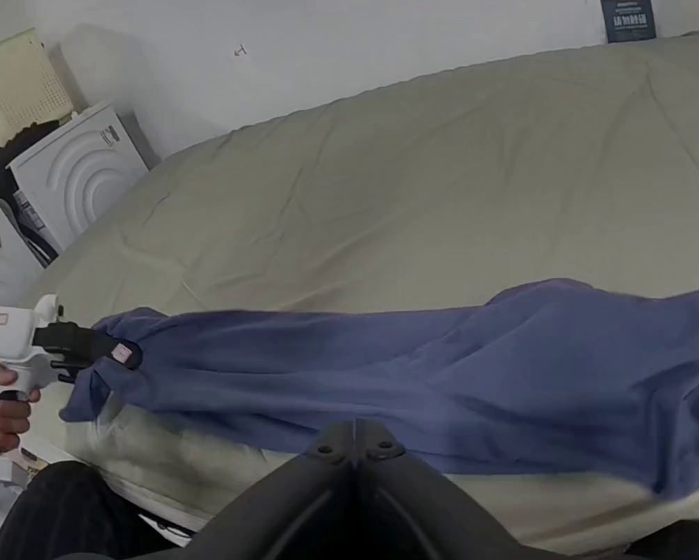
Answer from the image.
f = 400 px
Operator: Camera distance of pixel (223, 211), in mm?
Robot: Around 720 mm.
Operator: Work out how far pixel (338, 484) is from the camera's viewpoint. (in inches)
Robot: Around 3.3 in.
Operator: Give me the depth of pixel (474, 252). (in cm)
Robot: Around 39.3 cm.
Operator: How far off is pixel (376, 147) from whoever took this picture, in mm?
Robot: Around 697 mm.
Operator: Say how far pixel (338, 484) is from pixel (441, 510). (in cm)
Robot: Around 2.5 cm.
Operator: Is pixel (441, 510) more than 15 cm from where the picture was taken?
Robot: No.
